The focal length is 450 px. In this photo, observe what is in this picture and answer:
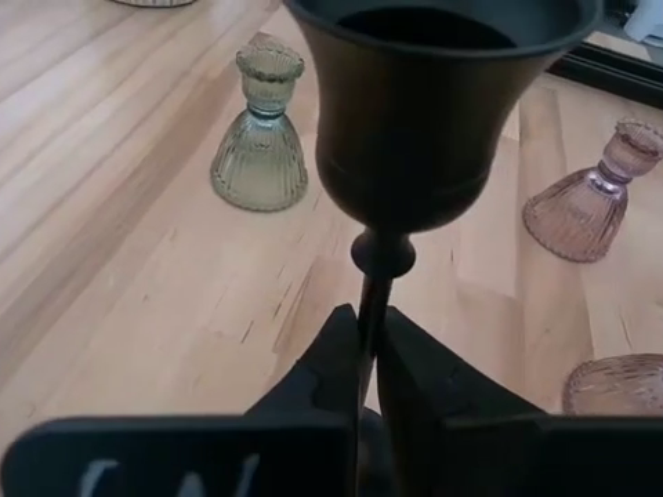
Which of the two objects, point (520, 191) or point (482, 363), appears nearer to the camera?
point (482, 363)

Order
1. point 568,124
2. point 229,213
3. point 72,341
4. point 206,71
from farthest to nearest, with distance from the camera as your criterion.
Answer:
1. point 568,124
2. point 206,71
3. point 229,213
4. point 72,341

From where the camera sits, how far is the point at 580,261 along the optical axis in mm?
332

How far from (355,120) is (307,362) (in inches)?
1.59

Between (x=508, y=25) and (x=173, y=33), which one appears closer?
(x=508, y=25)

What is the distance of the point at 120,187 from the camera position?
0.960 ft

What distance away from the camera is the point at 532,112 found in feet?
1.510

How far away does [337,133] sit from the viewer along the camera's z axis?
7.6 centimetres

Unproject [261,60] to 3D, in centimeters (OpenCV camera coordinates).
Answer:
(-4.0, -10.7, 25.4)

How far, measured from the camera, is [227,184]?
302 mm

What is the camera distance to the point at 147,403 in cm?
21.1

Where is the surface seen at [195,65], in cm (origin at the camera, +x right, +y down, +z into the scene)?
(-12.2, -16.3, 39.8)

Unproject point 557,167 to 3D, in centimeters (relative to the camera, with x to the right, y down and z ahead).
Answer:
(20.5, -7.3, 40.6)

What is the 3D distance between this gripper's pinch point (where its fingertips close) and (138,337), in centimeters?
16.5

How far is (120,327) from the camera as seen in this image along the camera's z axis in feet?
0.760

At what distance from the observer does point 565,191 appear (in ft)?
1.095

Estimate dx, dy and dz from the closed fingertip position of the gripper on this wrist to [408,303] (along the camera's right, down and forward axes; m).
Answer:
(0.038, 0.014, 0.168)

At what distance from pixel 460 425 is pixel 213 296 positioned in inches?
8.50

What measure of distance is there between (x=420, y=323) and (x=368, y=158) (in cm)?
21.0

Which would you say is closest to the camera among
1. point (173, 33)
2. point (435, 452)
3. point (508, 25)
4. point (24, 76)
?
point (435, 452)

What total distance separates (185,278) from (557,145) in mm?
366

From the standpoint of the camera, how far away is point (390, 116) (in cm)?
6.7

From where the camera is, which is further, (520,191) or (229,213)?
(520,191)

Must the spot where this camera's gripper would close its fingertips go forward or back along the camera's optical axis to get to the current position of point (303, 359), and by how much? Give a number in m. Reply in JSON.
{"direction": "back", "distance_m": 0.033}

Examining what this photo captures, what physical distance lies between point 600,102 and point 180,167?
46.7 cm

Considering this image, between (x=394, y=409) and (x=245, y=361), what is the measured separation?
0.544ft

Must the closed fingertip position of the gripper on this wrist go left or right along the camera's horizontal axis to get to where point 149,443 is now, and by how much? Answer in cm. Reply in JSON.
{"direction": "left", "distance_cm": 2.3}
